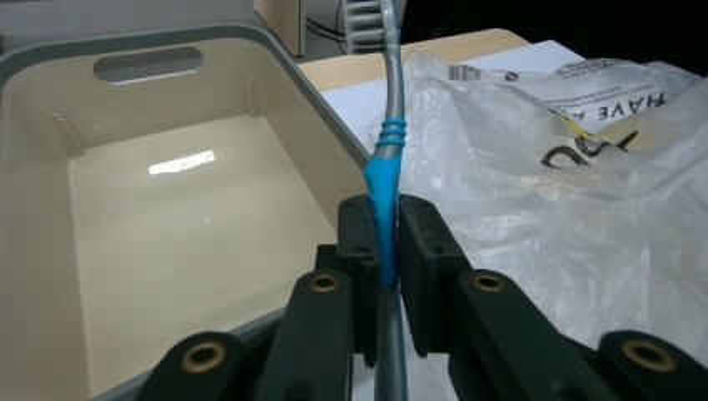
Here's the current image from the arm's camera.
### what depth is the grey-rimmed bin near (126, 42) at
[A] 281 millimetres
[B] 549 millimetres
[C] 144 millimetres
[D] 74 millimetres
[A]

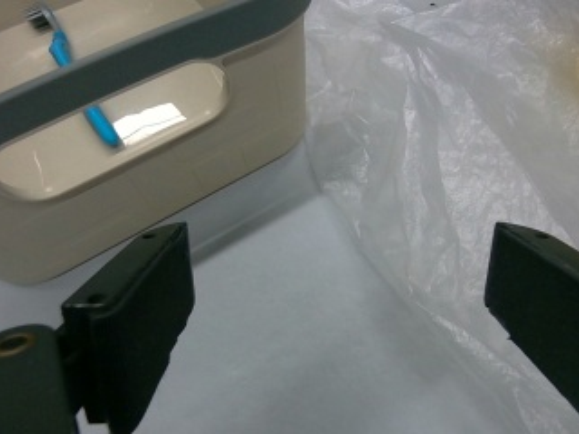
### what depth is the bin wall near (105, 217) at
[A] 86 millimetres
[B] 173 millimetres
[B]

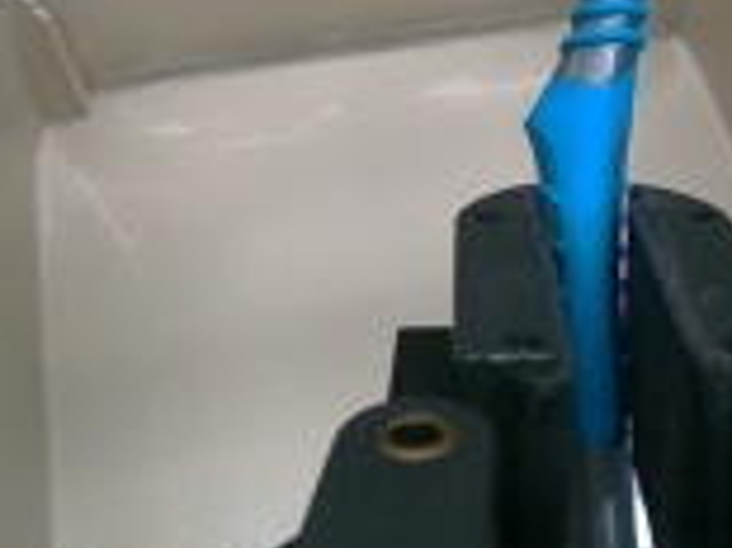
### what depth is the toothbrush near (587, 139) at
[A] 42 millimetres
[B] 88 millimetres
[B]

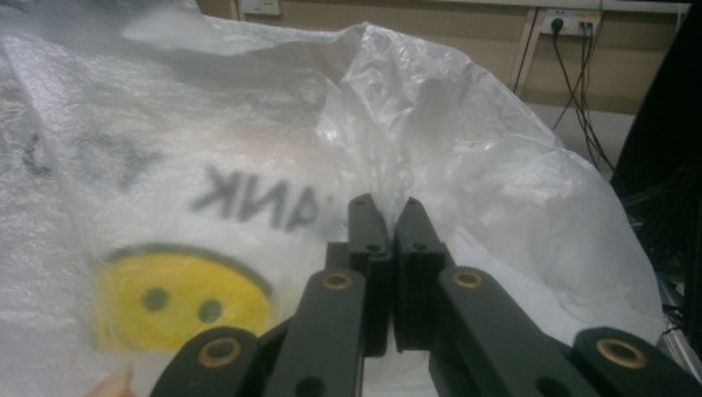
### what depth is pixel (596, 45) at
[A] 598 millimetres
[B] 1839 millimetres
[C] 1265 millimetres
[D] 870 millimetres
[C]

